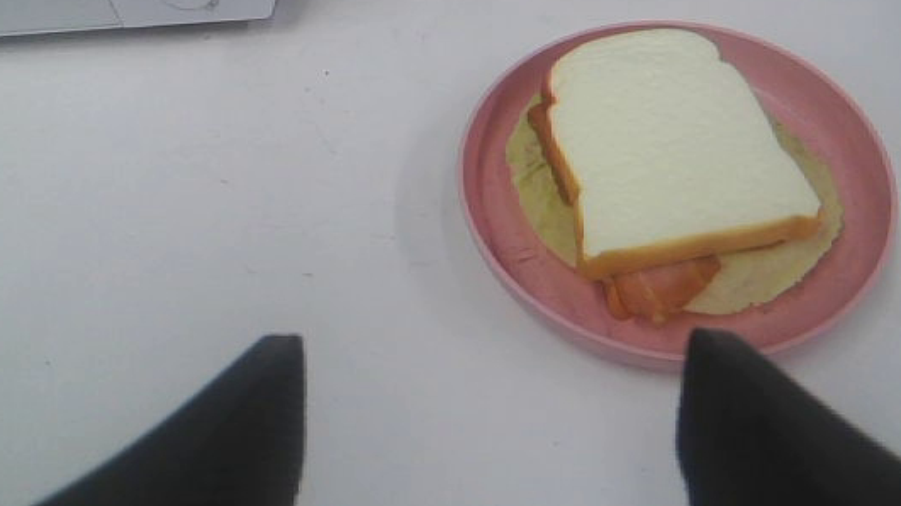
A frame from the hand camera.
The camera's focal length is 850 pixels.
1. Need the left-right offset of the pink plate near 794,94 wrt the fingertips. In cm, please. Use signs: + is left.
-16.9
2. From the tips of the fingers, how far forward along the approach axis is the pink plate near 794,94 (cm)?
33.6
